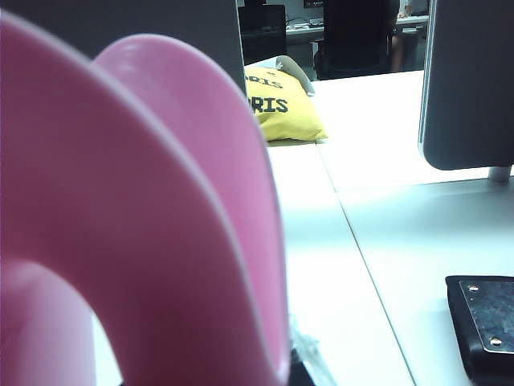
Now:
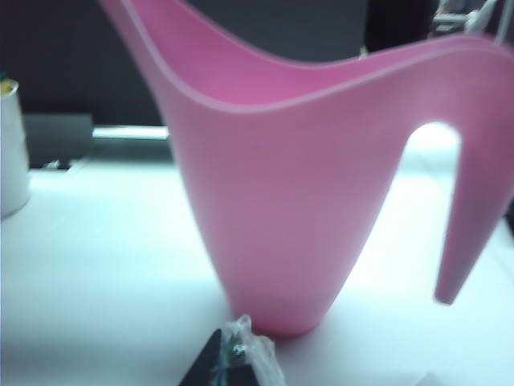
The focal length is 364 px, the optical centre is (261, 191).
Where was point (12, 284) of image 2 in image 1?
out of view
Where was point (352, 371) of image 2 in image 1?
out of view
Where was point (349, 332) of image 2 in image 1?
out of view
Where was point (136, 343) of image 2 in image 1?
out of view
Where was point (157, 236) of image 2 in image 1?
out of view
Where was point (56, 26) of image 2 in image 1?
out of view
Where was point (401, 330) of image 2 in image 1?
out of view
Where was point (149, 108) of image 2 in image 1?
out of view
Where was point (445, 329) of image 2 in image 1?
out of view
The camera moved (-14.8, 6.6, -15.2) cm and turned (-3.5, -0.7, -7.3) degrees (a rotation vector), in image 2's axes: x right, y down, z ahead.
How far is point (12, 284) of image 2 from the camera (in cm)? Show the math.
Same point in image 1: out of view, so can't triangulate
Estimated depth: about 32.0 cm
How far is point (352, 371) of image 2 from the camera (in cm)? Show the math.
Same point in image 1: out of view, so can't triangulate
Estimated depth: about 25.2 cm
